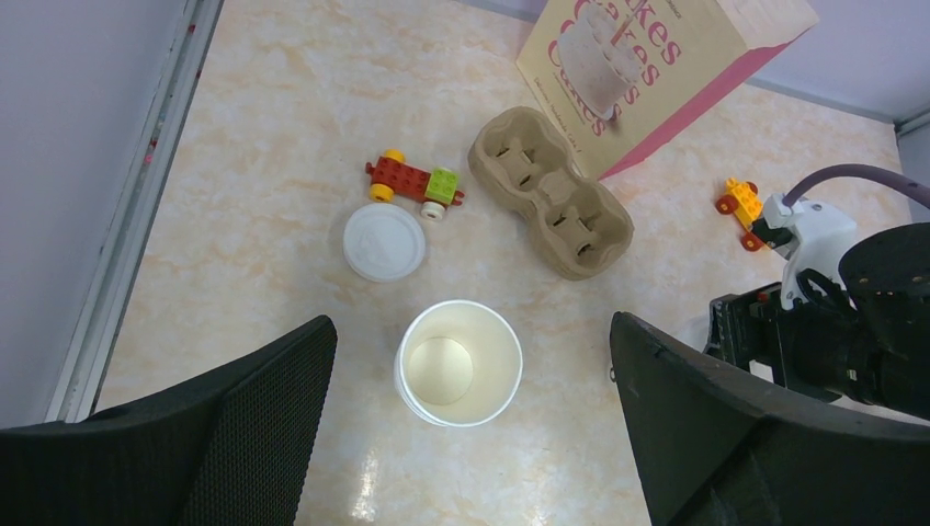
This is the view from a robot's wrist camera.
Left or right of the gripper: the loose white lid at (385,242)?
Left
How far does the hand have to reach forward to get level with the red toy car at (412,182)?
13.8 in
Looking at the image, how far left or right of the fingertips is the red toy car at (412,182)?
2.8 in to the left
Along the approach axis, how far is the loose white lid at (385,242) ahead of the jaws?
11.1 in
